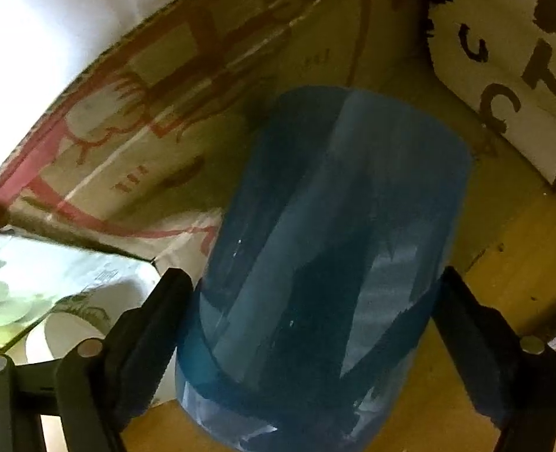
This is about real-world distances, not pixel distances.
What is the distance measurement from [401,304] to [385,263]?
0.013m

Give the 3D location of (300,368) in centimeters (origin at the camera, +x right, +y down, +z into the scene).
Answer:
(0.5, 3.6, 8.5)

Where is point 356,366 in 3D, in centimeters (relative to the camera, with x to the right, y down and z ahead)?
(1.9, 3.6, 8.7)

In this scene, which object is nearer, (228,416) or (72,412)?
(72,412)

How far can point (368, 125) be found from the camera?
9.0 cm

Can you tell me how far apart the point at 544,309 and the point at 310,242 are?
0.170 m

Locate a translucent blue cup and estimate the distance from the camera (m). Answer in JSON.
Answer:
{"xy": [329, 272], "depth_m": 0.088}

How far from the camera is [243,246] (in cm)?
9.7

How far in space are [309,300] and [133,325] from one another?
0.150 feet

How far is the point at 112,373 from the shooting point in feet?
0.240

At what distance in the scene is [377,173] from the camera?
3.49 inches

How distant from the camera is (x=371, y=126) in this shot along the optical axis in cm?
9.0

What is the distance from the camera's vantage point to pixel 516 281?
17.3 cm

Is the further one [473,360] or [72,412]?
[473,360]

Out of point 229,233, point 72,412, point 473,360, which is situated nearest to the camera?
point 72,412

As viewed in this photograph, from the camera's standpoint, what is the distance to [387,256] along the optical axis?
89mm

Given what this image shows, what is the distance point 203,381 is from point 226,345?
1.3 cm

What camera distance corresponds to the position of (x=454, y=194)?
96 mm

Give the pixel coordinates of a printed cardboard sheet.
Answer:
[211,66]
